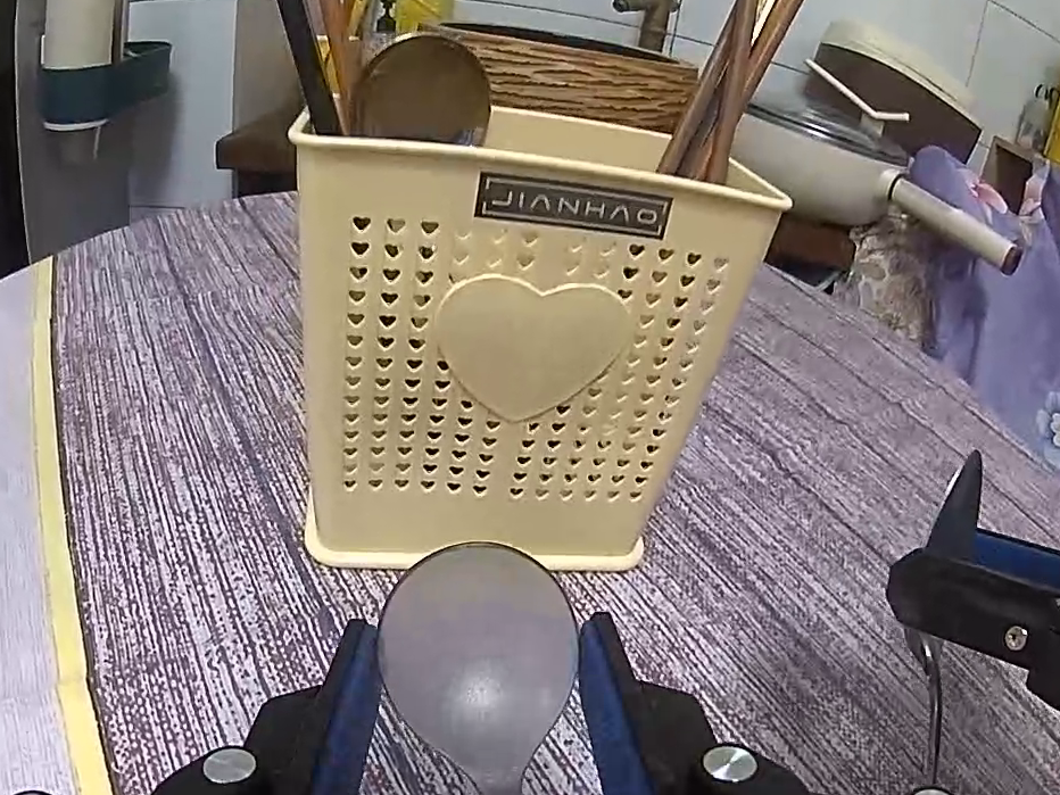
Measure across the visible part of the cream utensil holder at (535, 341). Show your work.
True span ~ 12.9 cm
Edge pixels: (304, 336), (727, 340)
Span in the image = sqrt((727 - 304)**2 + (340 - 336)**2) = 423 px
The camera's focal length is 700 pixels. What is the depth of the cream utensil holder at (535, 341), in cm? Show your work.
Distance from the camera = focal length * true span / span in the image = 700 * 12.9 / 423 = 21.3 cm
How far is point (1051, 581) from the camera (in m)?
0.134
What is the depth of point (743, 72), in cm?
21.1
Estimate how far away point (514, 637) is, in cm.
12.6
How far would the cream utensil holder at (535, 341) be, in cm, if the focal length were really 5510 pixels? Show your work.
Distance from the camera = focal length * true span / span in the image = 5510 * 12.9 / 423 = 168.0 cm
